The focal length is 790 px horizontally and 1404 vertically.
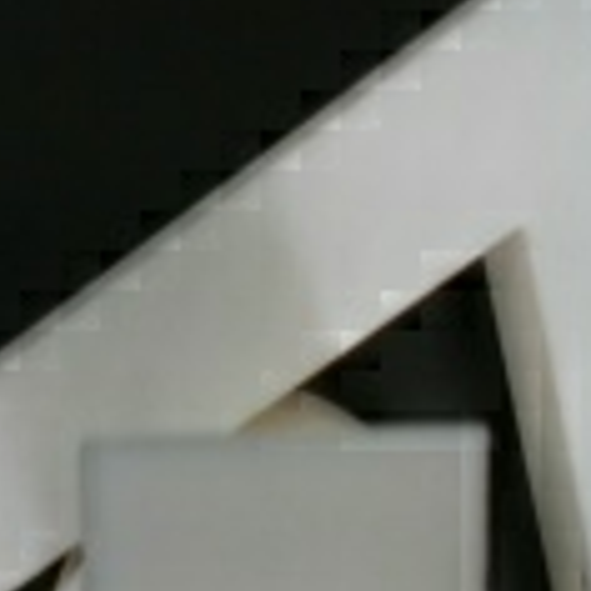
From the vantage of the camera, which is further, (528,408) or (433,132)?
(528,408)

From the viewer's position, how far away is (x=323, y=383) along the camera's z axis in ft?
0.52

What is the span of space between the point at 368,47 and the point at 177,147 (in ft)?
0.13

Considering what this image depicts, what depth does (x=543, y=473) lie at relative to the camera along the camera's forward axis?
6.01 inches

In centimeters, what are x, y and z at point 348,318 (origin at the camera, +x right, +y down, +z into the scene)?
(0.9, 0.2, 13.2)

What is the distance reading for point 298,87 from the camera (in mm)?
156

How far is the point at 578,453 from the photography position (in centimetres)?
13.4

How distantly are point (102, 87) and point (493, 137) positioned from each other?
0.07 m

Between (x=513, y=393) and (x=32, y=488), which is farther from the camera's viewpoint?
(x=513, y=393)

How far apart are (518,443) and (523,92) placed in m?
0.05

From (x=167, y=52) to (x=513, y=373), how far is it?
0.08 metres

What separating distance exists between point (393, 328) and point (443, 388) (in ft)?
0.04

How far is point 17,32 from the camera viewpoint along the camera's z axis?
0.497 ft

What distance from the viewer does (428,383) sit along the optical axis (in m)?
0.16

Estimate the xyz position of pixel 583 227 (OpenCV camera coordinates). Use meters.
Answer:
(0.046, -0.006, 0.132)

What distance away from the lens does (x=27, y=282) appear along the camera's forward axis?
155 millimetres

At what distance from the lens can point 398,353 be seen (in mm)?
160

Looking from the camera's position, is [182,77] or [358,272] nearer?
[358,272]

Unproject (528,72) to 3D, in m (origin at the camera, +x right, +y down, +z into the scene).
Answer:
(0.037, -0.020, 0.130)

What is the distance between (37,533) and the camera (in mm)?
131
